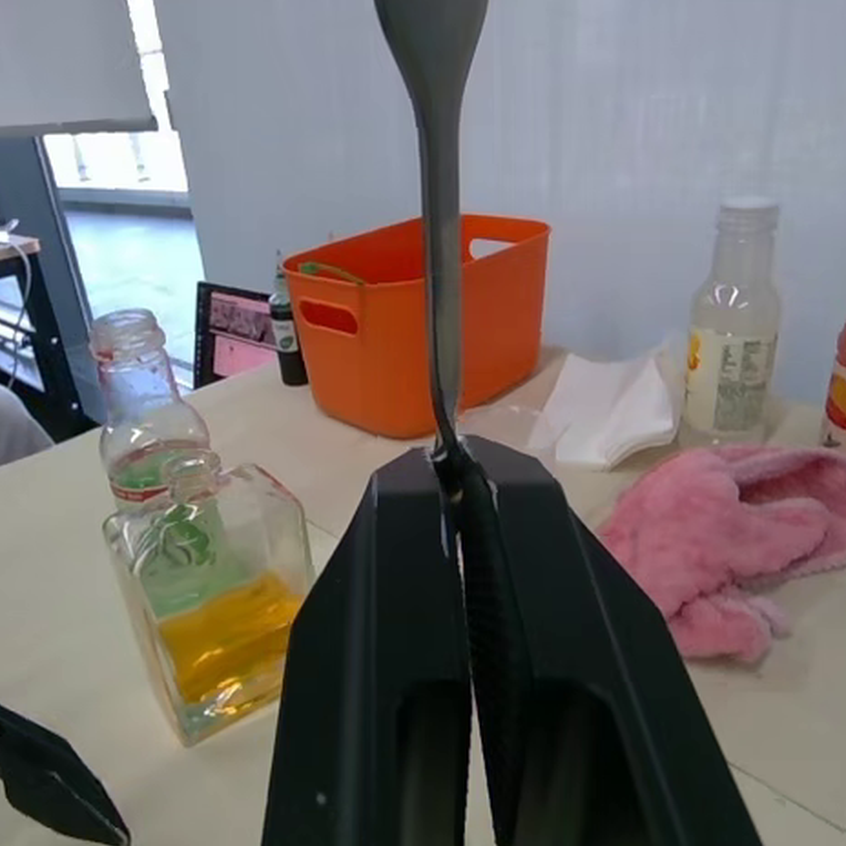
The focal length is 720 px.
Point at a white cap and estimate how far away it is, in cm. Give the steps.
Location: (748, 210)
Edge pixels: (719, 213), (777, 213)
Apparent span = 777 - 719 = 58 px
Real span ≈ 3.8 cm
Distance from the camera = focal length * real span / apparent span = 720 * 3.8 / 58 = 47.2 cm
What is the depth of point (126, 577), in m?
0.346
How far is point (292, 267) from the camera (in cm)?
68.0
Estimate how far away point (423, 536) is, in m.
0.070
